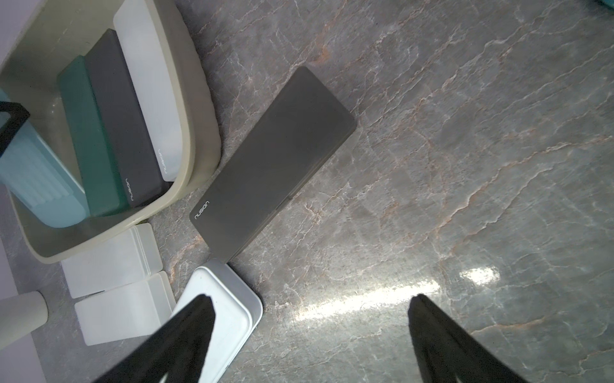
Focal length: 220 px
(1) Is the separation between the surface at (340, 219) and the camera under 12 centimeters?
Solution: no
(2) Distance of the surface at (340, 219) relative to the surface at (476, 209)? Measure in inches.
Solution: Just about 4 inches.
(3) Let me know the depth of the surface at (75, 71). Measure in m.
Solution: 0.28 meters or so.
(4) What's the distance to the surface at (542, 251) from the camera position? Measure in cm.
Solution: 16 centimeters or so.
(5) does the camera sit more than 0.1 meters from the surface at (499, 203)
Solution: yes
